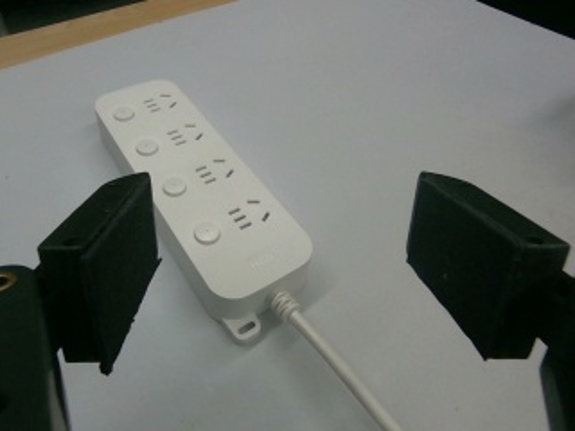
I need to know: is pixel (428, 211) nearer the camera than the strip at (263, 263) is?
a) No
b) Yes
b
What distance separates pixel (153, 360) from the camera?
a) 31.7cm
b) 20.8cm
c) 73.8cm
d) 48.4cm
b
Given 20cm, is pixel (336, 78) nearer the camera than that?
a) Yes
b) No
b
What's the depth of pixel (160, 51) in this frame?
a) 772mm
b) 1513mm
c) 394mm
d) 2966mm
c
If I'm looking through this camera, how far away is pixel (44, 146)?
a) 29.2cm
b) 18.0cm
a
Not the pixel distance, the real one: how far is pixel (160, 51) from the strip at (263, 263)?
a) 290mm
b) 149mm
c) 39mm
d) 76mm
a
